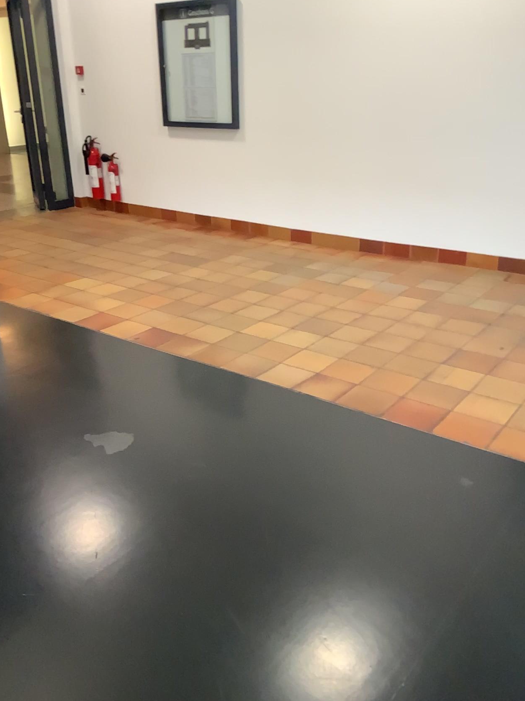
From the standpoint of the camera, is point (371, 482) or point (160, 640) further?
point (371, 482)

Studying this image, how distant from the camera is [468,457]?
2.80m

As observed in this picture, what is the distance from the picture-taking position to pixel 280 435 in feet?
9.79

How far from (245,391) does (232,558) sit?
127cm

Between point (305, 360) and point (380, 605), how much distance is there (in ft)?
6.16

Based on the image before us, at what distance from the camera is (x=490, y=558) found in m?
2.20

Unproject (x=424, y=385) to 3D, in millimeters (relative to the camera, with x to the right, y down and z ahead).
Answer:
(835, 181, 3442)

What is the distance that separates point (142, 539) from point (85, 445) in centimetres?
74

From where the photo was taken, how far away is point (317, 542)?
2293mm

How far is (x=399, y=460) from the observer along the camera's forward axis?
9.13ft

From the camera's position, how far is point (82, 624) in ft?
6.39

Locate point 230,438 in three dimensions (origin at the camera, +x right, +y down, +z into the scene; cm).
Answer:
(-15, 39, 296)

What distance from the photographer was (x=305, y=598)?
2.04 meters

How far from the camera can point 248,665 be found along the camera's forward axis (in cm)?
181

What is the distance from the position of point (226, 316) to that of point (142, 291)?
85cm

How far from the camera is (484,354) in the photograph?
150 inches

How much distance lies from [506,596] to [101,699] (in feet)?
4.01

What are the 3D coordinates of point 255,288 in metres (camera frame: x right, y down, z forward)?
(-0.06, -0.47, 4.99)

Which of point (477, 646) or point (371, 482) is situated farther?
point (371, 482)

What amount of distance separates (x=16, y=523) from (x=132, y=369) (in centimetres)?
138
